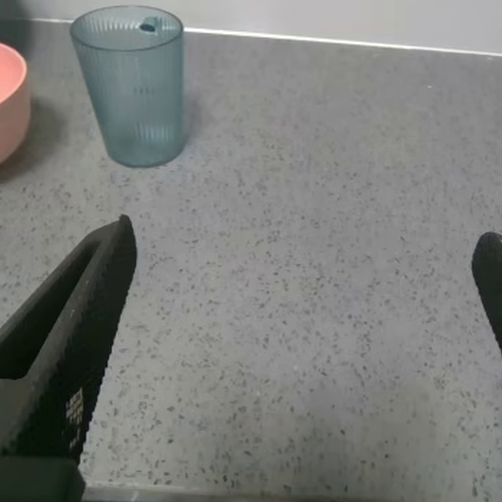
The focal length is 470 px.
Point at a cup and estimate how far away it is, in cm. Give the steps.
Position in the image: (126, 36)
Opposite edges: (88, 87), (183, 86)
Span in the image = √((183 - 88)² + (87 - 86)²) = 95 px
True span ≈ 7.3 cm
Distance from the camera = focal length × true span / span in the image = 470 × 7.3 / 95 = 36.1 cm
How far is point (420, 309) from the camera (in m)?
0.326
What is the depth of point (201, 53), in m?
0.567
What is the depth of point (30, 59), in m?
0.533
